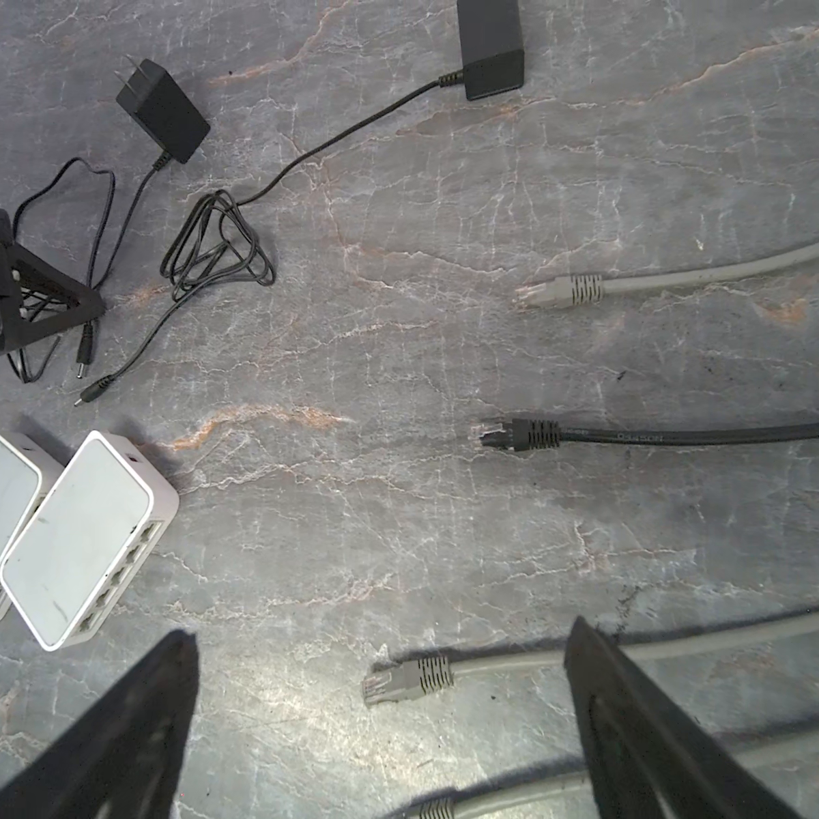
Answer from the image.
Question: With zero at the image's left edge, would a horizontal ruler reading at the black wall adapter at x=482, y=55 exceed one at the plug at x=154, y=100?
Answer: yes

Question: If you push the plug toward the centre of the photo, on which side of it are you, right or left?
Answer: left

